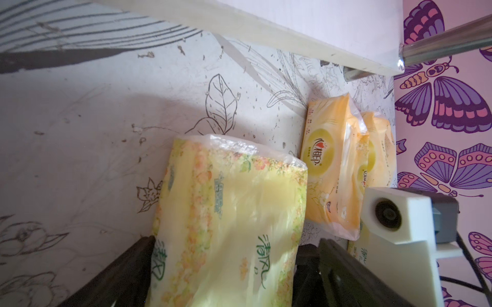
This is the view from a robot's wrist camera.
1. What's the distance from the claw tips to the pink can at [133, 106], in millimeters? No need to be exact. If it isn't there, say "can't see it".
can't see it
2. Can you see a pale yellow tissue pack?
yep
